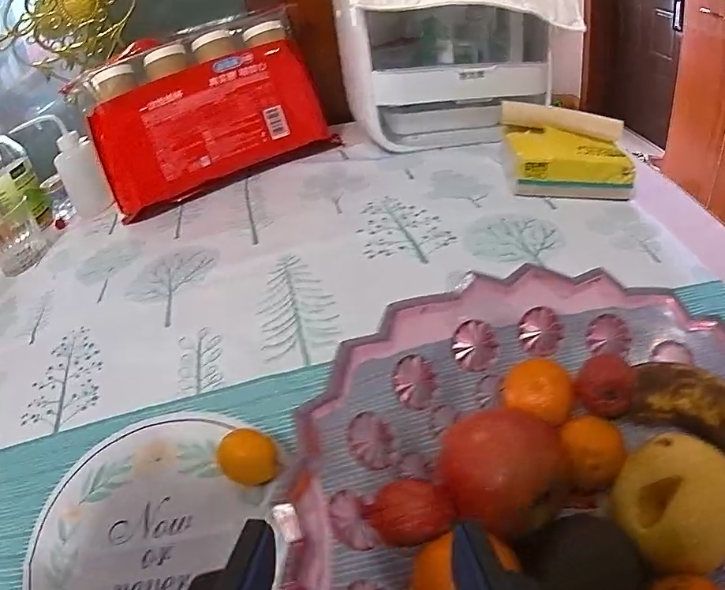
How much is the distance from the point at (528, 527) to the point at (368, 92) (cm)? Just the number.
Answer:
49.7
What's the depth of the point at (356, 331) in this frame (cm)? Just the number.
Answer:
34.8
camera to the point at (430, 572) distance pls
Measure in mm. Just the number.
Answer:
160
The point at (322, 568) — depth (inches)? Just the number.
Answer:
6.2
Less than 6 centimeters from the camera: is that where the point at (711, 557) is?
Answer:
Nope
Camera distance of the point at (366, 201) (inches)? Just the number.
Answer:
19.7
